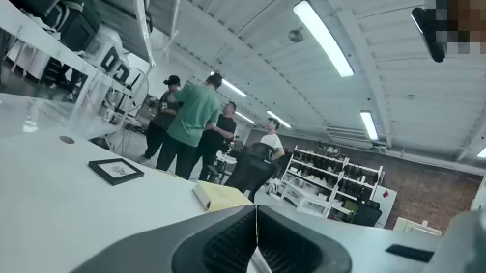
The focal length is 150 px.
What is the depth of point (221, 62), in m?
3.656
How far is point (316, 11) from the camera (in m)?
1.164
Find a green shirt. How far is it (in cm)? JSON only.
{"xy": [200, 108], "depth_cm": 149.1}
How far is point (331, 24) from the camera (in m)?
1.510
